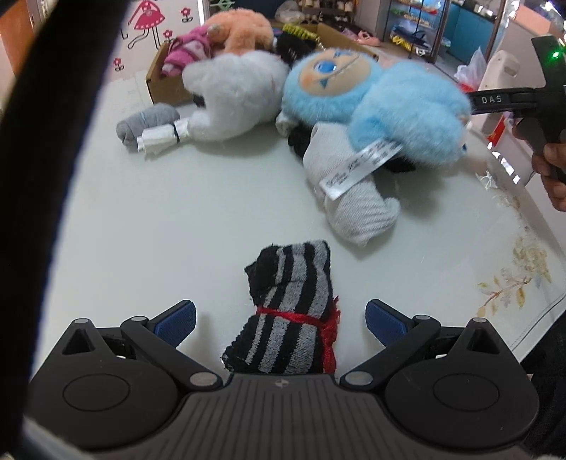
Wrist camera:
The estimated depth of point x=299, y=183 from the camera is 0.25 metres.
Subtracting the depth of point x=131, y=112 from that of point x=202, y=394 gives -0.27 metres.
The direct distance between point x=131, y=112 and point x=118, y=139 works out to 0.08 metres.
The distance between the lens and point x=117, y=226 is 0.22 metres.
